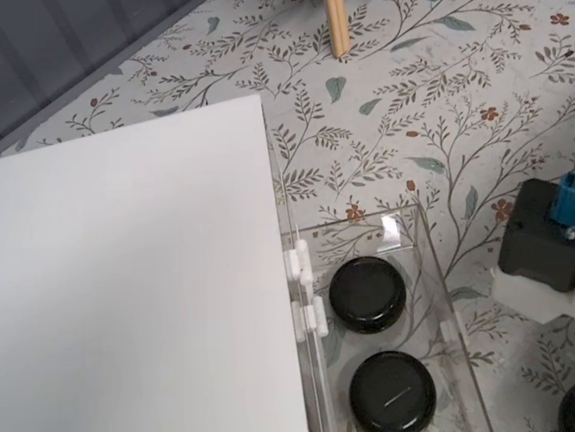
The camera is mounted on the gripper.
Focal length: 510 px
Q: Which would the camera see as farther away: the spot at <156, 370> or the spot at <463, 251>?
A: spot at <463, 251>
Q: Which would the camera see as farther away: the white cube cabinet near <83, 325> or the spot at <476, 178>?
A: spot at <476, 178>
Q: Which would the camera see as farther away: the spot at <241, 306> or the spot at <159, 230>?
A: spot at <159, 230>
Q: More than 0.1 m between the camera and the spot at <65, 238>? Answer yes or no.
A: yes
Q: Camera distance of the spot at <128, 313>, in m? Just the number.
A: 0.191
